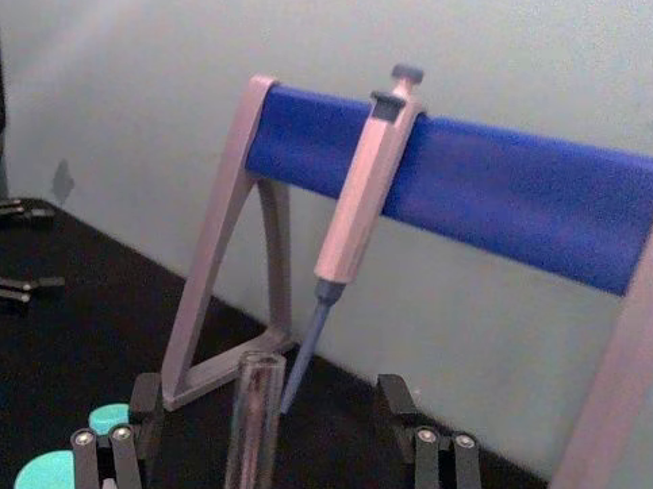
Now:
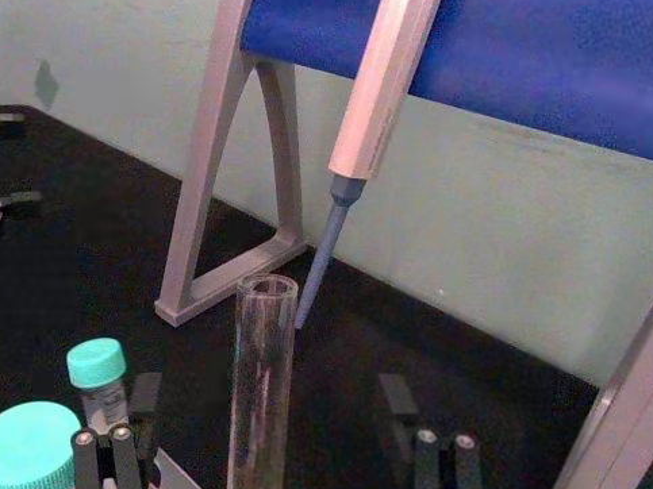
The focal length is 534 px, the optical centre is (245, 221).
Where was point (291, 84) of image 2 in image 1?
[286, 201]
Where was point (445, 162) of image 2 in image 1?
[418, 273]
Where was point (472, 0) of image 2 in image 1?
[430, 146]
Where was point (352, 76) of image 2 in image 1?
[336, 198]
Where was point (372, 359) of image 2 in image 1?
[351, 452]
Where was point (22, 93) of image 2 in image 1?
[39, 188]
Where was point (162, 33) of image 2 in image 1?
[175, 146]
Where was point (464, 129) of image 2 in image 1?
[434, 245]
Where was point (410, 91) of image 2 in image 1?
[382, 212]
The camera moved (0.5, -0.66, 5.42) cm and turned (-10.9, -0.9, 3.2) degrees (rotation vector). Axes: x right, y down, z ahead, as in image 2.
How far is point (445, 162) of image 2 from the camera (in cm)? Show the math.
Same point in image 1: (418, 273)
Lens distortion: small
Corrected for the turn = (418, 273) rotated by (10.9, 0.9, -3.2) degrees = (427, 161)
Disparity in x = 427 - 445 = -18 px
Pixels from centre = 427 - 245 = 182 px
Depth = (focal length · move right - pixels from centre · move ahead) / disparity = (534 · 0.5 - 182 · 5.42) / (-18) = (267 - 986.44) / (-18) = -719.44 / (-18) = 40.0 cm
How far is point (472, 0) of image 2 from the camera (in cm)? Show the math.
Same point in image 1: (430, 146)
Lens distortion: small
Corrected for the turn = (430, 146) rotated by (10.9, 0.9, -3.2) degrees = (441, 26)
Disparity in x = 441 - 472 = -31 px
Pixels from centre = 441 - 245 = 196 px
Depth = (focal length · move right - pixels from centre · move ahead) / disparity = (534 · 0.5 - 196 · 5.42) / (-31) = (267 - 1062.32) / (-31) = -795.32 / (-31) = 25.7 cm
